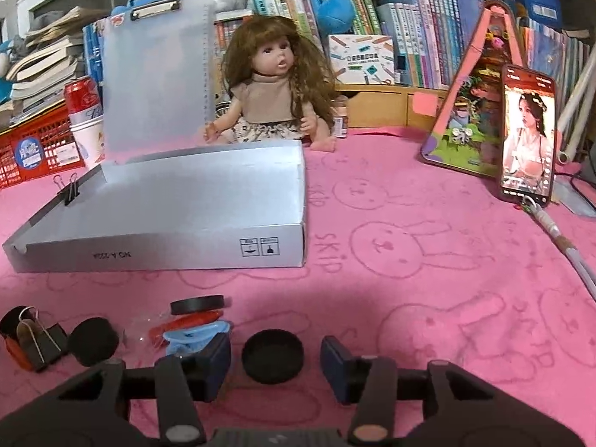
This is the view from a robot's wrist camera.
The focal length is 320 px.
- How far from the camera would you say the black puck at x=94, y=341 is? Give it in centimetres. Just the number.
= 17.3
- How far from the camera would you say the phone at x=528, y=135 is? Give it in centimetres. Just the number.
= 26.7
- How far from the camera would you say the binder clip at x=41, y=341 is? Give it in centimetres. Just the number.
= 16.8
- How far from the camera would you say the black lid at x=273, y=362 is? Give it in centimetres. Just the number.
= 16.1
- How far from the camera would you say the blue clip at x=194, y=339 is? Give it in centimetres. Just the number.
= 17.2
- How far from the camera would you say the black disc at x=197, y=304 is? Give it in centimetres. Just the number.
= 18.6
